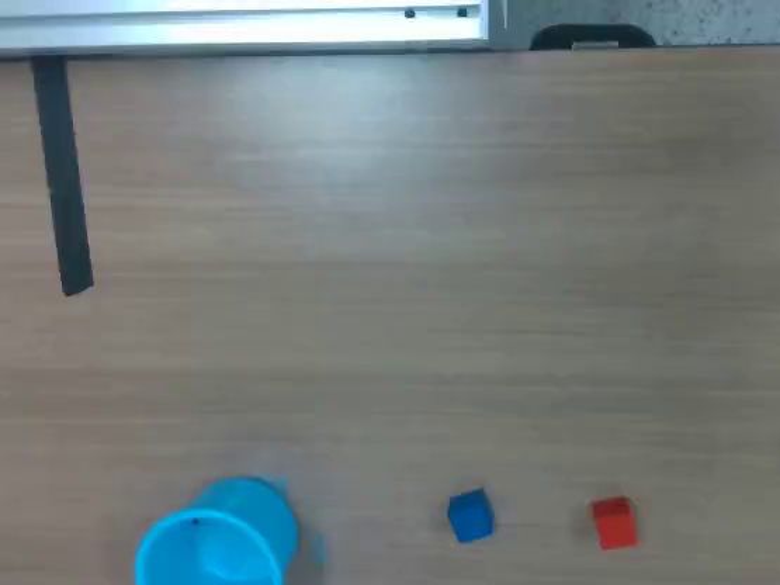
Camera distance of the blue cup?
It's roughly 25.3 in from the lens.
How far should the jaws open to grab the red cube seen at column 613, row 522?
I'd put it at 1.0 in.
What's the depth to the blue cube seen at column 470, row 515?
It's 23.5 in away.
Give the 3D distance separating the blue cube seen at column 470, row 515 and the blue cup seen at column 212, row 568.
About 7.9 in apart.
